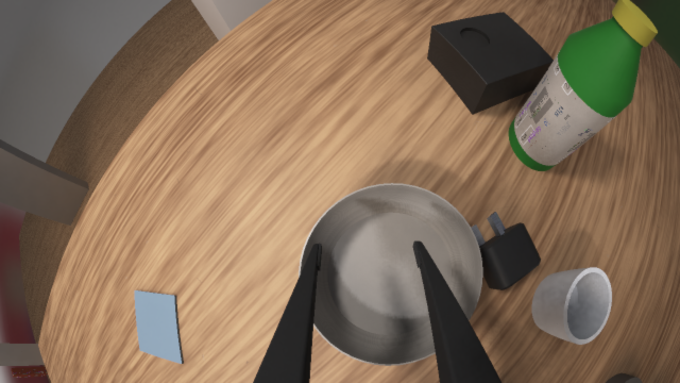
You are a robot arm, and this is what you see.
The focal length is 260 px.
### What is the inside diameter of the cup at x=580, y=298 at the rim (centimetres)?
5.1

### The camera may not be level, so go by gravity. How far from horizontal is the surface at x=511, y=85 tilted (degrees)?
90

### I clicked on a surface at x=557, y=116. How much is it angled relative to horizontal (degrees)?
90

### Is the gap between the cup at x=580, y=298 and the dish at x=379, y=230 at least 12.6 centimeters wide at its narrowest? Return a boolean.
False

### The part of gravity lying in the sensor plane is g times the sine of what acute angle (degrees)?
20

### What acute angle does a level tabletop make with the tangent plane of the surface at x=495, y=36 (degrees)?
1

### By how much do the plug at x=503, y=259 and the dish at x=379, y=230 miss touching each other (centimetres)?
1.0

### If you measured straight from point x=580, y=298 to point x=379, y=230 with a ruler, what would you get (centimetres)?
20.1

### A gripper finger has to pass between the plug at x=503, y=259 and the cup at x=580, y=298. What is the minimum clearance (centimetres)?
2.5

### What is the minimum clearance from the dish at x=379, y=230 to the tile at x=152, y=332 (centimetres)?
15.9

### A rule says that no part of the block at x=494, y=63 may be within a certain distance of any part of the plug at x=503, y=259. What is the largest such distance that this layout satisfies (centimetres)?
9.9

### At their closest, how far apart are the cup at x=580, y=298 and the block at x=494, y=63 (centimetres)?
16.6

